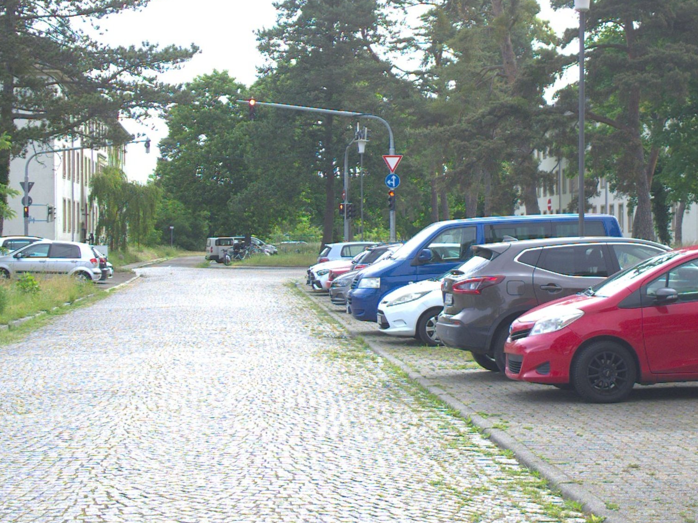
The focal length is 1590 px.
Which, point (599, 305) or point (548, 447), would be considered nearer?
point (548, 447)

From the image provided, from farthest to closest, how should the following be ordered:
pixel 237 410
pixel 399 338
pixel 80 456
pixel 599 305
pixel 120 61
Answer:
1. pixel 120 61
2. pixel 399 338
3. pixel 599 305
4. pixel 237 410
5. pixel 80 456

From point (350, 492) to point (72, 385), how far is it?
285 inches

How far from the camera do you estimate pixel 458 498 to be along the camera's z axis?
9.63m

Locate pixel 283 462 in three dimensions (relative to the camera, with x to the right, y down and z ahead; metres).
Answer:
(-0.45, 1.37, 10.92)

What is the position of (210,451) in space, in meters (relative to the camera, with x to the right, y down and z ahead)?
(-1.00, 1.36, 11.46)

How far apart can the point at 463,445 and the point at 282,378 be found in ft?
16.9

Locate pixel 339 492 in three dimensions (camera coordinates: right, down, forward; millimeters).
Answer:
(-57, 1399, 9726)

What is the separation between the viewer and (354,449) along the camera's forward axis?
460 inches

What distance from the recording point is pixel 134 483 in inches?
389

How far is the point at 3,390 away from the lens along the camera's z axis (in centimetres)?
1614

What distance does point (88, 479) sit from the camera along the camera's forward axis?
10002mm

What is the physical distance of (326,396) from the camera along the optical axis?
613 inches

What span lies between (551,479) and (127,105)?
57182 mm

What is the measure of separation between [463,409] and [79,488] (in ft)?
19.7

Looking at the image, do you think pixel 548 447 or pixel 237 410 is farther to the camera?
pixel 237 410

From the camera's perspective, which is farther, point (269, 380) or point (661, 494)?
point (269, 380)

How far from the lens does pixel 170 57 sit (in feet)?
227

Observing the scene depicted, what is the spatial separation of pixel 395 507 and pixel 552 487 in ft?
5.04

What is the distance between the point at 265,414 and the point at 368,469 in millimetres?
3194

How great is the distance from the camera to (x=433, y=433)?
13156 mm

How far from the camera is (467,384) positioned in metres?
17.6

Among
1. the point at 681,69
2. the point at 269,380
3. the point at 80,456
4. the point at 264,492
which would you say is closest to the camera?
the point at 264,492
